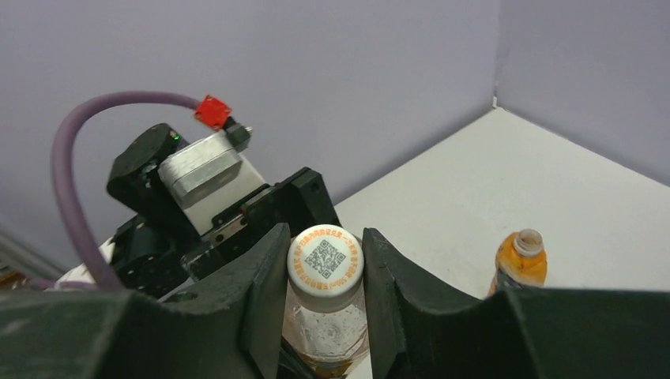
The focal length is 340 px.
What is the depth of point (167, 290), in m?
0.33
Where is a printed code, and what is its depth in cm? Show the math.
Location: (324, 260)
Edge pixels: (314, 249), (336, 268)
Size in pixels = √((336 − 314)² + (268 − 249)²) = 29 px
Real size ≈ 1.0 cm
Distance = focal length × real size ÷ size in pixels = 340 × 1.0 ÷ 29 = 11.7 cm
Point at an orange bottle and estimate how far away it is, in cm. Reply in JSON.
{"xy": [522, 254], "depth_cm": 41.9}
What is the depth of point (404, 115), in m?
0.79
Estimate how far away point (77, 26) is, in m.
0.43
